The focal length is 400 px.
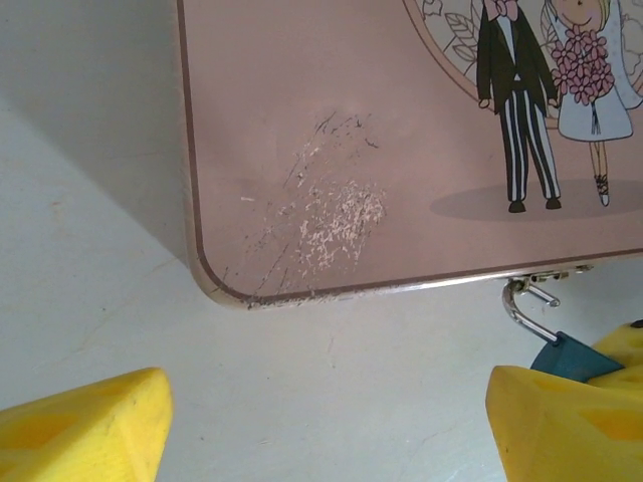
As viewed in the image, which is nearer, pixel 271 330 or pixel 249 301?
pixel 249 301

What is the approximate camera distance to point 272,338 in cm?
17.8

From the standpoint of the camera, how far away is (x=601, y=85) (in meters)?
0.14

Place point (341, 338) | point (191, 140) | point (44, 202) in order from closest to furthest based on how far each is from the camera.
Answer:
point (191, 140) < point (44, 202) < point (341, 338)

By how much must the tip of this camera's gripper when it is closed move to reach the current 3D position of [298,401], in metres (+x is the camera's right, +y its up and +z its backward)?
(-0.012, -0.038, -0.086)

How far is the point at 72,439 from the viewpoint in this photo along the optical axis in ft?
0.20

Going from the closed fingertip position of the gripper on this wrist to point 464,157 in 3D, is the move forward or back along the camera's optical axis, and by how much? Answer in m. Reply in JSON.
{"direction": "forward", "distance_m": 0.021}

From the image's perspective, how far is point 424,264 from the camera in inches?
4.23

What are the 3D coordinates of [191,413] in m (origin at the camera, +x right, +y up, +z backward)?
(-0.055, -0.072, -0.164)

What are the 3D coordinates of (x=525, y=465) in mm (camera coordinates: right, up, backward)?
(40, -44, -77)

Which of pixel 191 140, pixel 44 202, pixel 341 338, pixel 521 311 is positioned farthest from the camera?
pixel 521 311

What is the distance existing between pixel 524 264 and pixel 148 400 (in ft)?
0.35

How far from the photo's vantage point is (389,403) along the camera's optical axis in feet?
0.64

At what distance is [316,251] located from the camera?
0.322ft

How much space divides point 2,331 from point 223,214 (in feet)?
0.38

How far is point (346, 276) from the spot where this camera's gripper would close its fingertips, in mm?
27

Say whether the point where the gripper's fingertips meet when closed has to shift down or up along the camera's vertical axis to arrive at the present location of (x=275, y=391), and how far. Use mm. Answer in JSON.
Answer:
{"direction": "down", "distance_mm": 33}

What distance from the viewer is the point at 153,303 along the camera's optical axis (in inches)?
6.41

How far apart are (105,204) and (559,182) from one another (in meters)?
0.17

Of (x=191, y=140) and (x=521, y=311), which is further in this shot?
(x=521, y=311)

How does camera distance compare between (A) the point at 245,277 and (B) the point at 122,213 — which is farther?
(B) the point at 122,213

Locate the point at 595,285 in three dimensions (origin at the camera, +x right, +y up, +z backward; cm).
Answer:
(17.1, -2.8, -24.5)

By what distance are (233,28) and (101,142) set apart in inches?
3.76

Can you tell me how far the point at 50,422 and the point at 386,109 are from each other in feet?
0.34

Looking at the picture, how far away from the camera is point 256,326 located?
176 millimetres

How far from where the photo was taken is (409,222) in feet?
0.35

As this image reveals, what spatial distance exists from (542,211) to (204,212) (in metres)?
0.10
